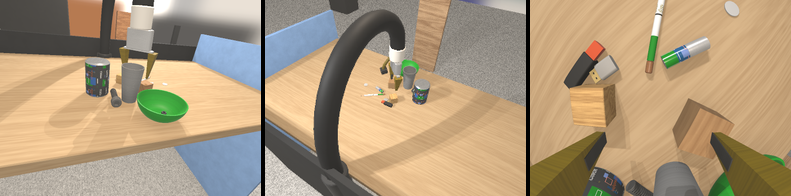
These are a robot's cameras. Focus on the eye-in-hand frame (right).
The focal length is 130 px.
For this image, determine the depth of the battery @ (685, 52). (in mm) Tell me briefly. 119 millimetres.
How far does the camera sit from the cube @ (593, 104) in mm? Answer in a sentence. The depth is 104 millimetres.
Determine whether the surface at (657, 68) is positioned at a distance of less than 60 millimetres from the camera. no
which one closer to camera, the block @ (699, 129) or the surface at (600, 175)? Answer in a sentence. The block @ (699, 129) is closer to the camera.
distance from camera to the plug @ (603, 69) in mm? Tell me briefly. 122 millimetres or so.
